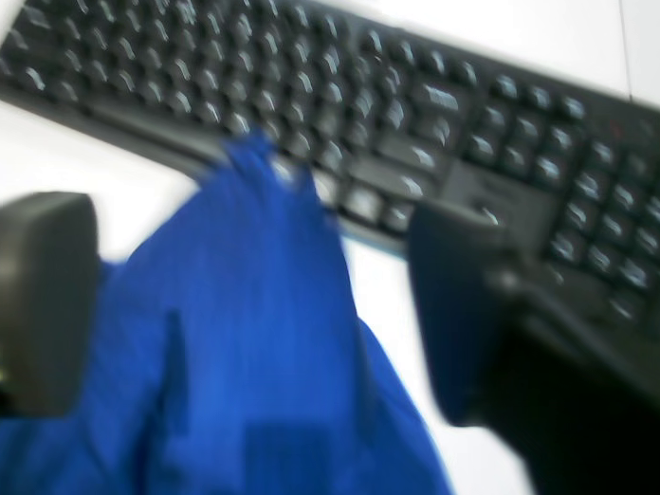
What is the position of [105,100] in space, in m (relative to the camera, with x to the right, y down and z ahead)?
(-0.140, -0.092, 0.313)

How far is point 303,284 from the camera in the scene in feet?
0.970

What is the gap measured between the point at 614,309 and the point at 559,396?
0.265 m

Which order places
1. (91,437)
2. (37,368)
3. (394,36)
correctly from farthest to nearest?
1. (394,36)
2. (91,437)
3. (37,368)

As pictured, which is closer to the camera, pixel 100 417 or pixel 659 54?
pixel 100 417

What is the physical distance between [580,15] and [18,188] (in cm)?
39.0

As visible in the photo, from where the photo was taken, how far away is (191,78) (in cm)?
32.2

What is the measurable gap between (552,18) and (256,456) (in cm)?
34.4

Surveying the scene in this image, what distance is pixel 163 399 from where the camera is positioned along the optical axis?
0.268 m

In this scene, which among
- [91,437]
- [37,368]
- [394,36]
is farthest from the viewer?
[394,36]

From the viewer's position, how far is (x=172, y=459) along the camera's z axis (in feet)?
0.828

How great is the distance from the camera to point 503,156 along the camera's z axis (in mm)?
322

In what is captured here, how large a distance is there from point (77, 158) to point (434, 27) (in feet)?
0.831

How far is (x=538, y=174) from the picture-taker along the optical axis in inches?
12.62

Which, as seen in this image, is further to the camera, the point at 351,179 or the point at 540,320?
the point at 351,179

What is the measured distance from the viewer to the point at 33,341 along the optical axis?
0.070m

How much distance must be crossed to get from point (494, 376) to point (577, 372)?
0.050ft

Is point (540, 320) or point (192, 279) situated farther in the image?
point (192, 279)

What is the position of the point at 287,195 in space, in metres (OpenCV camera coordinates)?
(-0.026, -0.030, 0.308)

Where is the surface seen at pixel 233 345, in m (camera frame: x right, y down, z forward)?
(-0.053, 0.054, 0.278)

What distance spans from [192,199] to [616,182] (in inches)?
9.54

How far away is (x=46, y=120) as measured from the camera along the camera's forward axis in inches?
12.63

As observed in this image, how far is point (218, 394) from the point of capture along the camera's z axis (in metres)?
0.269
